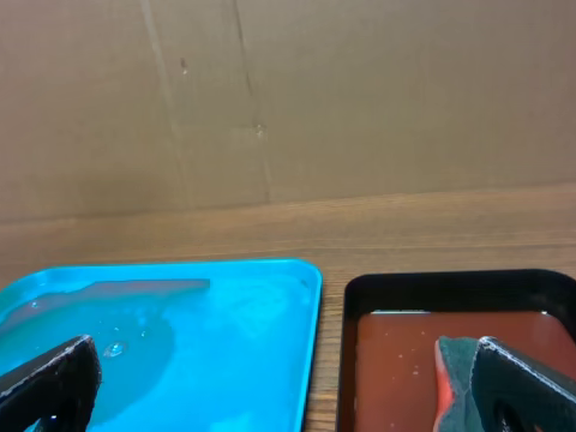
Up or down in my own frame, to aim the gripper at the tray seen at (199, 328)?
down
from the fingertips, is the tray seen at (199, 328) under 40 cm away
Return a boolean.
true
